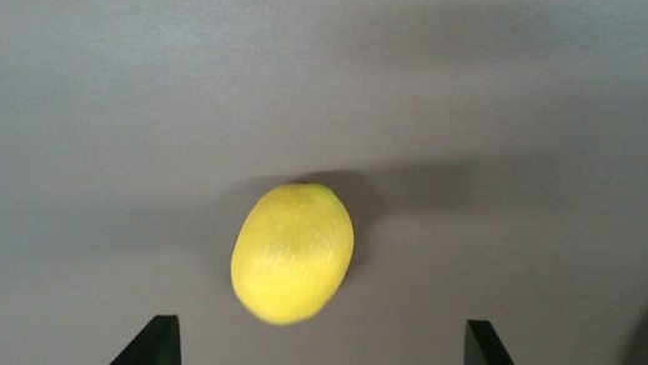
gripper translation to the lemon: Left 2 cm, up 1 cm and forward 8 cm.
